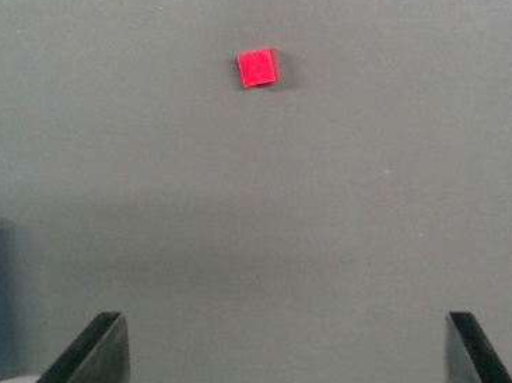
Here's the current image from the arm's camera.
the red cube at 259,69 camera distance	58 centimetres.
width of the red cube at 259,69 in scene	4 centimetres.
